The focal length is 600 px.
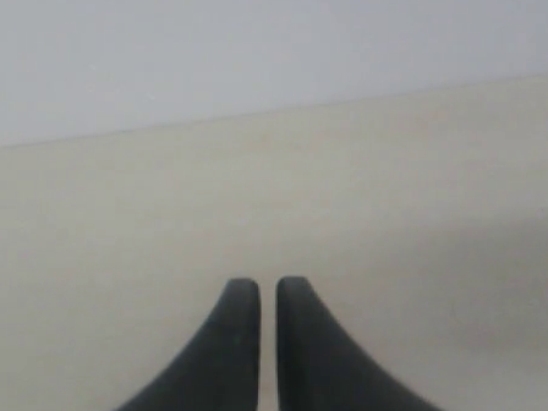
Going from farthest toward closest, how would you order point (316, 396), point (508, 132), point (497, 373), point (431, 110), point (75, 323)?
point (431, 110) > point (508, 132) > point (75, 323) > point (497, 373) > point (316, 396)

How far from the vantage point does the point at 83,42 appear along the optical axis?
65.6 cm

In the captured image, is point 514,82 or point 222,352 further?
point 514,82

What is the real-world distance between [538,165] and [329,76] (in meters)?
0.257

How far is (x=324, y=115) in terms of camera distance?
0.672m

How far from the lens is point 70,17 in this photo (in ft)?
2.102

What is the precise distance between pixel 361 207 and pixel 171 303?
174 millimetres

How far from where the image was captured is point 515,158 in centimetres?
52.9

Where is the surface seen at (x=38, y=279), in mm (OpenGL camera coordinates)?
(-188, -59, -485)

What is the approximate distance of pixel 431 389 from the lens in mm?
340

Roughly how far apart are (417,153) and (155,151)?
282 millimetres

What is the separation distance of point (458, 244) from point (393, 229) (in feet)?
0.164

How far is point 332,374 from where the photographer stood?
8.2 cm

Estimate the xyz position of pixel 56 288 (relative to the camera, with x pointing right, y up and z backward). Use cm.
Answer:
(-16.8, -6.4, -47.1)

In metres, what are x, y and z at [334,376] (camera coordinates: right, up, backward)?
(0.008, -0.023, -0.082)

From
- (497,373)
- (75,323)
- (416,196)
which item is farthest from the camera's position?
(416,196)

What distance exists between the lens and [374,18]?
0.641 meters

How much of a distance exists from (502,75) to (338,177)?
0.267 meters

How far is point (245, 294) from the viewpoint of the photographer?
107 mm

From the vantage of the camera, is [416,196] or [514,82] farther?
[514,82]

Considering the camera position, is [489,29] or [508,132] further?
[489,29]

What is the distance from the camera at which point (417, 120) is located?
0.626 meters

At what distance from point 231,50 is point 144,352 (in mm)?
379
